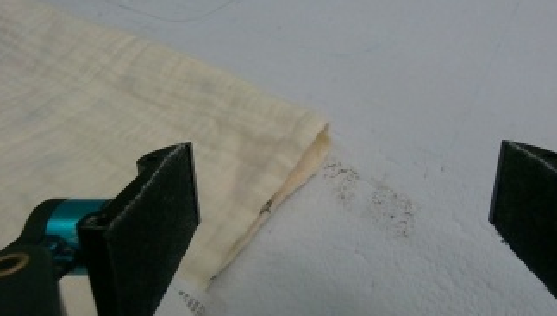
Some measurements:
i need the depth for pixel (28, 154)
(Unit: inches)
8.2
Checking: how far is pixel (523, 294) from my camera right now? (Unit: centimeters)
14.0
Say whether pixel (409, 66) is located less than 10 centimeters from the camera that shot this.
No.
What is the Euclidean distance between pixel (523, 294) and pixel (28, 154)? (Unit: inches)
9.6
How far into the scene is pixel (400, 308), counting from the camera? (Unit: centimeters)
14.1
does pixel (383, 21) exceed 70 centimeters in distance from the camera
No.
